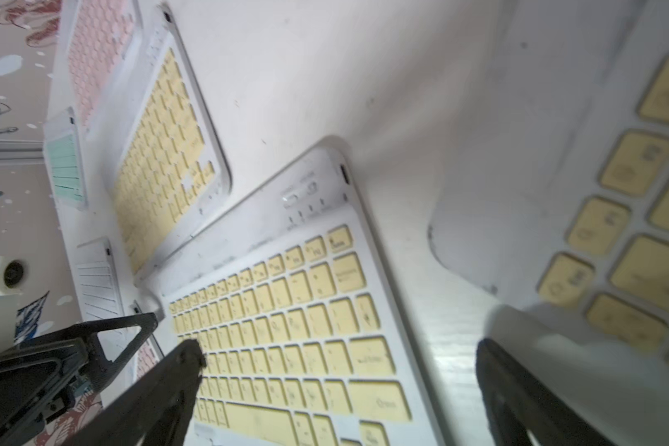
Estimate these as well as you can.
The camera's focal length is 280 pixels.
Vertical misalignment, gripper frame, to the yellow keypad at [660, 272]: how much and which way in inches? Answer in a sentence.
You need 1.6 in up.

